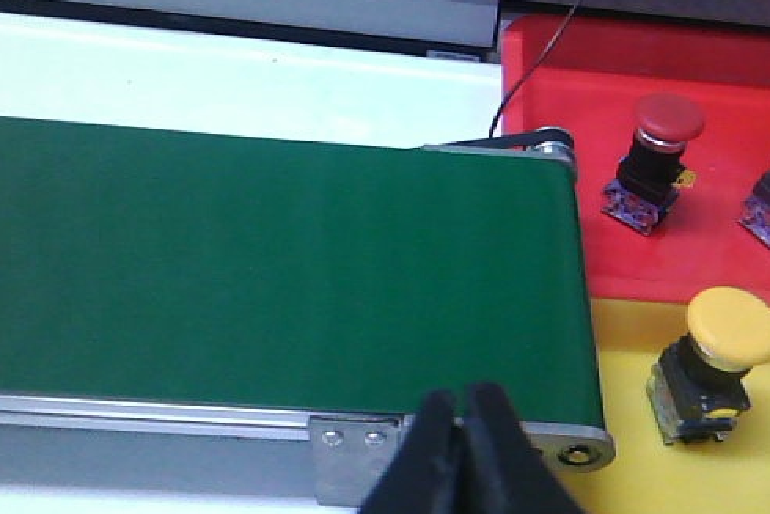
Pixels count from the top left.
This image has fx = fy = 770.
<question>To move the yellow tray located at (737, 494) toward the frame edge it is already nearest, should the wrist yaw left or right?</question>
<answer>left</answer>
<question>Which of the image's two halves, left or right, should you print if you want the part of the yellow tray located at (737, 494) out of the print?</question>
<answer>left</answer>
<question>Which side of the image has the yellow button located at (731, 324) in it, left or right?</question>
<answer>right</answer>
